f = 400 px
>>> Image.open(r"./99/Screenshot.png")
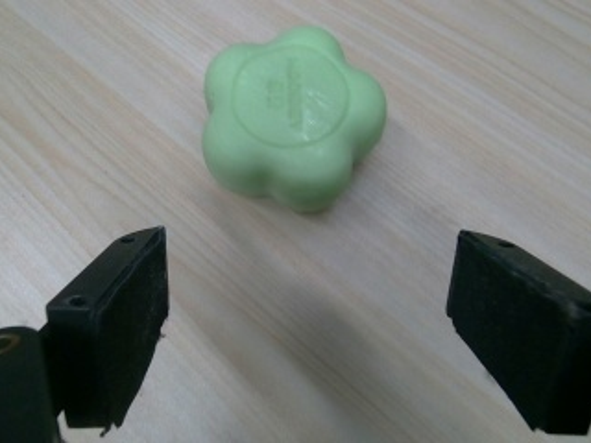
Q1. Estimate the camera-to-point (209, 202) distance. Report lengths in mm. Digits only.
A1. 160

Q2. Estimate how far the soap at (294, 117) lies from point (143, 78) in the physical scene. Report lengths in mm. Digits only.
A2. 83

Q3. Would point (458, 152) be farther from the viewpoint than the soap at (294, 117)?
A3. yes

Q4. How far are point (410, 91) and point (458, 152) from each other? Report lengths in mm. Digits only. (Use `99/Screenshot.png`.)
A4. 34

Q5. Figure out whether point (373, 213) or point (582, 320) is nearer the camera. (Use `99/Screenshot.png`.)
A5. point (582, 320)

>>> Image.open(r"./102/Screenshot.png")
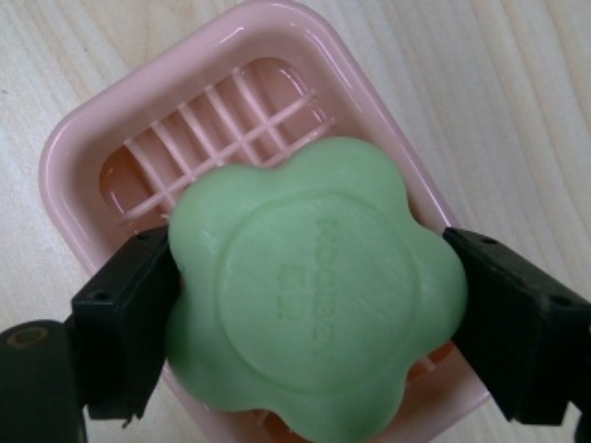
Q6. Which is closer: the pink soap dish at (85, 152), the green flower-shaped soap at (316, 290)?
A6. green flower-shaped soap

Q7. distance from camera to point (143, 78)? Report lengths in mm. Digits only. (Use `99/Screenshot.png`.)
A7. 172

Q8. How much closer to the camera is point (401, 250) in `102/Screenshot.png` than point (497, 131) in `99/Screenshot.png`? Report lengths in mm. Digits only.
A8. 103

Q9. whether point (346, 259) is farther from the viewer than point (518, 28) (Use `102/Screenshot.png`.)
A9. no

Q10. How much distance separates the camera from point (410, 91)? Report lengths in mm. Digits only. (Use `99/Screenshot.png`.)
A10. 178

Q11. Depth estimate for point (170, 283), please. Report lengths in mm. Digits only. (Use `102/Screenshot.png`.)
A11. 84

